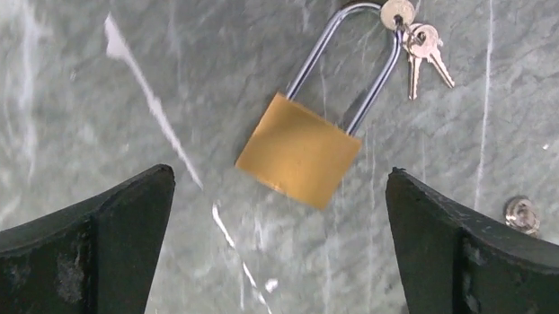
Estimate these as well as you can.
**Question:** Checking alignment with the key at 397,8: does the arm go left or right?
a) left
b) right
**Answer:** b) right

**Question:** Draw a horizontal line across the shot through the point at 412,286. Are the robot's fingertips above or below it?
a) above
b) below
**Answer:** a) above

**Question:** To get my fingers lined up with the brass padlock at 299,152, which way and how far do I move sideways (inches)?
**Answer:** 0.3 inches right

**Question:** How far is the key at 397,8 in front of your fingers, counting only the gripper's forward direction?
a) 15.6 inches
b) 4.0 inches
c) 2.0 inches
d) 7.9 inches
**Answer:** b) 4.0 inches

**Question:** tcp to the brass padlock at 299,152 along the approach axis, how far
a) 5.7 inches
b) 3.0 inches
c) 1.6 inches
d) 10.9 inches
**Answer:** c) 1.6 inches

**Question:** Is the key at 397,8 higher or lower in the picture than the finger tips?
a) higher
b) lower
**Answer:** a) higher

